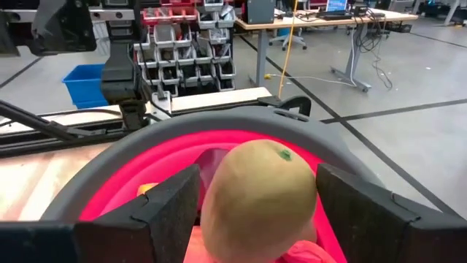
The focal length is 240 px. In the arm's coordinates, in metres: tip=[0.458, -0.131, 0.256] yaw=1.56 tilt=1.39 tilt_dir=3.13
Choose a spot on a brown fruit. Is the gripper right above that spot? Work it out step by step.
Brown fruit: pixel (260, 191)
Going straight down, the gripper lands at: (257, 173)
Gap right in the picture ≈ 0.000 m
Gap up in the picture ≈ -0.013 m
Picture right, in the arm's axes = (cos(yaw), sin(yaw)) = (cos(1.56), sin(1.56)) = (0.011, 1.000)
Picture up, in the arm's axes = (-sin(yaw), cos(yaw)) = (-1.000, 0.011)
Move = gap right · picture right + gap up · picture up = 0.000 · (0.011, 1.000) + (-0.013) · (-1.000, 0.011) = (0.013, 0.000) m
Target = tip + move = (0.458, -0.131) + (0.013, 0.000) = (0.471, -0.131) m
Distance to move = √(0.013² + 0.000²) = 0.013 m
Lined up (within 0.02 m)? 0.013 < 0.02, so yes
